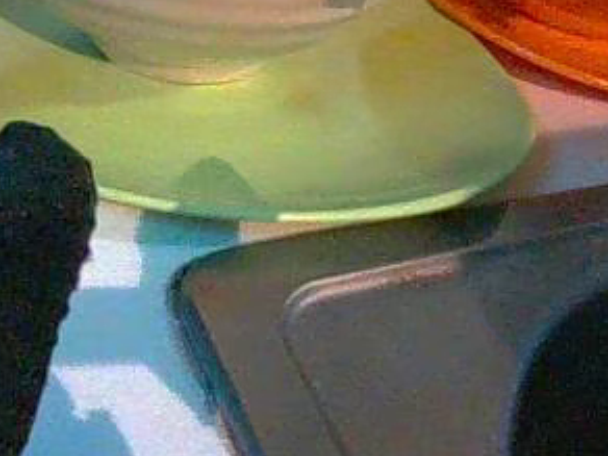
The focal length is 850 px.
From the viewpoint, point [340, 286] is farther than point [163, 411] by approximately 3.8cm.
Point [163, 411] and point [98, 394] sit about 1.4cm from each other.
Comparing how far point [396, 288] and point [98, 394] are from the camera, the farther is point [396, 288].
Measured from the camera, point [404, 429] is 19.3cm away.
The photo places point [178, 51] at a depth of 24.6cm.
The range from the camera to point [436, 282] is 23.2cm.
